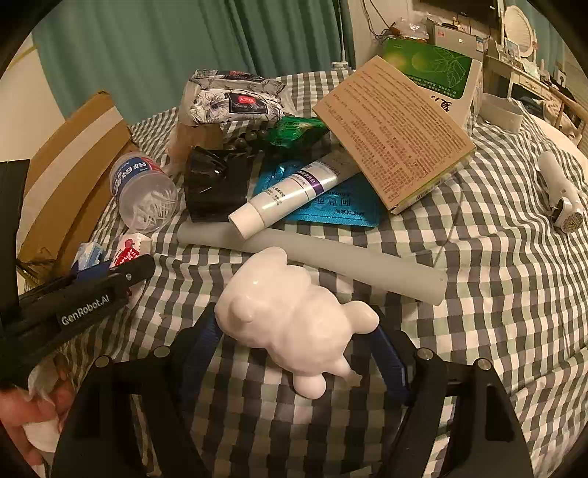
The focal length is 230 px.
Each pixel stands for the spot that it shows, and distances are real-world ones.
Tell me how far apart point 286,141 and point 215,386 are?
176 millimetres

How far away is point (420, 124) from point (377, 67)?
5.5 centimetres

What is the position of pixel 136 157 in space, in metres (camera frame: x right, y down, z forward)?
(-0.153, -0.086, 0.167)

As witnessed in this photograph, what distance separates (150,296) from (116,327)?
0.048 meters

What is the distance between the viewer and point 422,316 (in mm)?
104

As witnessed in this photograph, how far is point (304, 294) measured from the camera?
0.093m

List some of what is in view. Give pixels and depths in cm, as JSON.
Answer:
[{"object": "white bear figurine", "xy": [294, 324], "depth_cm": 8.5}, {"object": "sachet", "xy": [129, 252], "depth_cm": 14.6}]

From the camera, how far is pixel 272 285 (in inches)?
3.56

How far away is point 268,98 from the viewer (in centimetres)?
18.4

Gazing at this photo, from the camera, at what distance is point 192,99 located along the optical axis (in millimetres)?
144

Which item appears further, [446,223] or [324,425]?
[446,223]

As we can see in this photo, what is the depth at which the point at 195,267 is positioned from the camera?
15.0 centimetres

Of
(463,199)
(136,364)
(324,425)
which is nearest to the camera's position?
(136,364)

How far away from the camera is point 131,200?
0.157 meters

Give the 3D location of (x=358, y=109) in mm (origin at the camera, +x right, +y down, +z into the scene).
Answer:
(43, -92, 128)

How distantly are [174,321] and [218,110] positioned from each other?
162mm

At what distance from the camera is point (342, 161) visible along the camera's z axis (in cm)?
15.7

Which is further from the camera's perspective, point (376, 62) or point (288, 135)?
point (288, 135)
